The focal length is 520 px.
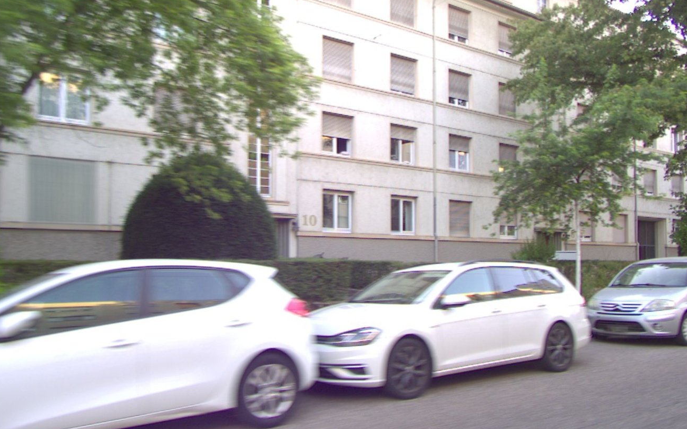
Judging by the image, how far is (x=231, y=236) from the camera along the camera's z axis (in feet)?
38.6

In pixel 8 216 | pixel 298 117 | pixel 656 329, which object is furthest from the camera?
pixel 8 216

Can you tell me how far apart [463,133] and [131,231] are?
1838 cm

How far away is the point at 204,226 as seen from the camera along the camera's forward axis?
11469 millimetres

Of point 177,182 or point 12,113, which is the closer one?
point 12,113

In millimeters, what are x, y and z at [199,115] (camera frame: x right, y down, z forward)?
(-2769, -1837, 9835)

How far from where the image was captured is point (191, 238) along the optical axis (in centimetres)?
1134

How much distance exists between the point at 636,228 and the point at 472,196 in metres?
18.4

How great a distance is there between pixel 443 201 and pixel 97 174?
15.5 metres

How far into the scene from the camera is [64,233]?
49.7 feet

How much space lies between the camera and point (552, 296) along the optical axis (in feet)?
23.9

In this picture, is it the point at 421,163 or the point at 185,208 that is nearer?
the point at 185,208

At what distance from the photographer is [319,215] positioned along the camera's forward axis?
20769 millimetres

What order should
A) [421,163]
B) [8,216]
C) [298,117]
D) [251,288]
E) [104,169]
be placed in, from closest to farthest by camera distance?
1. [251,288]
2. [298,117]
3. [8,216]
4. [104,169]
5. [421,163]

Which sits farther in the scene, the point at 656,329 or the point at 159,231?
the point at 159,231

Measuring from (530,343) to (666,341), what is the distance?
164 inches

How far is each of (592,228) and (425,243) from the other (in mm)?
13436

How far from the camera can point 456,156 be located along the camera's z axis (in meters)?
26.1

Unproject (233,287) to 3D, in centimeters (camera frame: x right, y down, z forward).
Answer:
(-98, 62, 452)

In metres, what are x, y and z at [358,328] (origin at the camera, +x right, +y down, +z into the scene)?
(0.15, 1.18, 5.55)

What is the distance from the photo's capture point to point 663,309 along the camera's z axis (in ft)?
30.6

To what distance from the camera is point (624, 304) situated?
9.66 m

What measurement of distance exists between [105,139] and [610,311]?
14.4 metres
